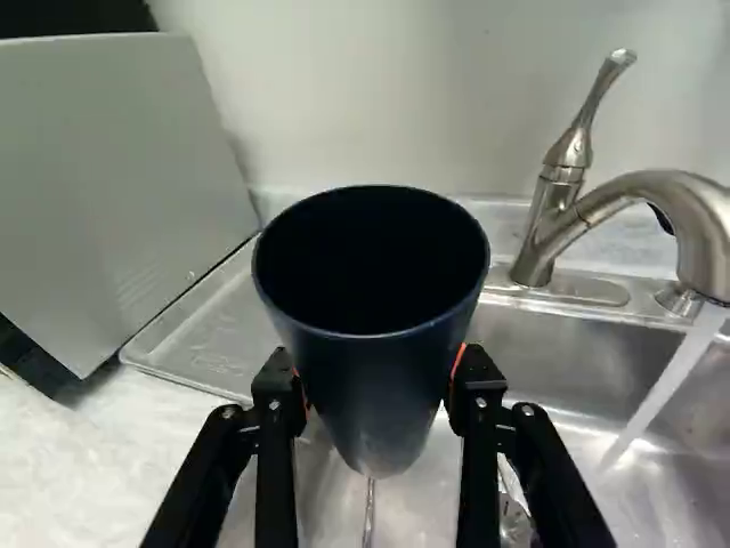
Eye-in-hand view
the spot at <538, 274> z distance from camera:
14.6 inches
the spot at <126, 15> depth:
11.8 inches
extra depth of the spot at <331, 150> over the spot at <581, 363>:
3.1 inches
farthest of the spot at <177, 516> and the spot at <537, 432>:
the spot at <537, 432>
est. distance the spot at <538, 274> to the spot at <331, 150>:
15.2 inches
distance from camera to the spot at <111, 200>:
11.5 inches
